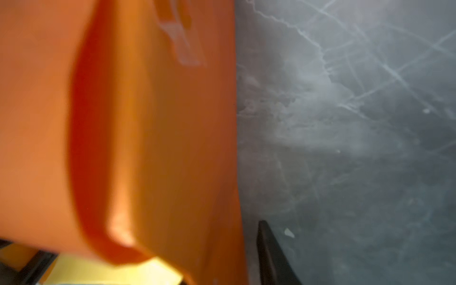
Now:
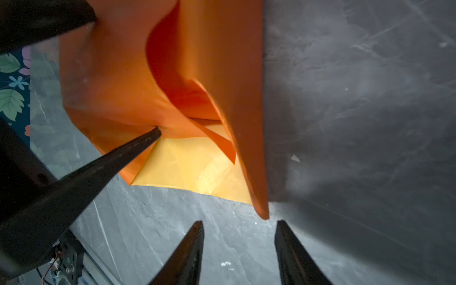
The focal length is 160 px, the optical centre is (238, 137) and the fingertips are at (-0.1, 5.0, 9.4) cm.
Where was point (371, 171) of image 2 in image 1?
[378, 247]
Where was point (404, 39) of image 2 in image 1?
[389, 102]
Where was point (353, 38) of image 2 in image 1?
[338, 97]
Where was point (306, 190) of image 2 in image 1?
[306, 273]
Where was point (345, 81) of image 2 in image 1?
[336, 142]
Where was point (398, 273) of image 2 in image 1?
out of view
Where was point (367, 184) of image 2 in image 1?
[375, 263]
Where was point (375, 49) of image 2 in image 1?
[363, 110]
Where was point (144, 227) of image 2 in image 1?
out of view
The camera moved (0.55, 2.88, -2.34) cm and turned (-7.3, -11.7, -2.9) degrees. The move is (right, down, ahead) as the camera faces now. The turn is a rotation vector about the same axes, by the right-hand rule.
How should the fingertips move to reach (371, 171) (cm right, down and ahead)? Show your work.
Match in image 1: (378, 247)
Lens distortion: small
With the camera's turn undone = (378, 247) rotated by (7.3, 11.7, 2.9) degrees = (425, 248)
Disparity in y = 248 - 171 = 77 px
Pixels from centre = 248 - 137 = 111 px
Depth = (focal length * move down - pixels from centre * move ahead) / disparity = (160 * 2.88 - 111 * (-2.34)) / 77 = (460.8 - (-259.74)) / 77 = 720.54 / 77 = 9.4 cm
Right of the camera = (x - centre x) * depth / focal length = (371 - 238) * 9.4 / 160 = 7.8 cm
Down from the camera = (y - centre y) * depth / focal length = (171 - 137) * 9.4 / 160 = 2.0 cm
Offset = (right, down, depth) - fingertips = (7.8, 2.0, 9.4) - (-0.1, 5.0, 9.4) = (7.9, -3.0, 0.0) cm
Would the fingertips close on that exact spot? no
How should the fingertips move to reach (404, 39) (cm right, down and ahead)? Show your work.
Match in image 1: (389, 102)
Lens distortion: small
With the camera's turn undone = (389, 102) rotated by (7.3, 11.7, 2.9) degrees = (479, 78)
Disparity in x = 479 - 404 = 75 px
Pixels from centre = 479 - 238 = 241 px
Depth = (focal length * move right - pixels from centre * move ahead) / disparity = (160 * 0.55 - 241 * (-2.34)) / 75 = (88 - (-563.94)) / 75 = 651.94 / 75 = 8.7 cm
Right of the camera ≈ 9.1 cm
Down from the camera ≈ -5.1 cm
Offset = (right, down, depth) - fingertips = (9.1, -5.1, 8.7) - (-0.1, 5.0, 9.4) = (9.2, -10.1, -0.7) cm
Would the fingertips close on that exact spot? no
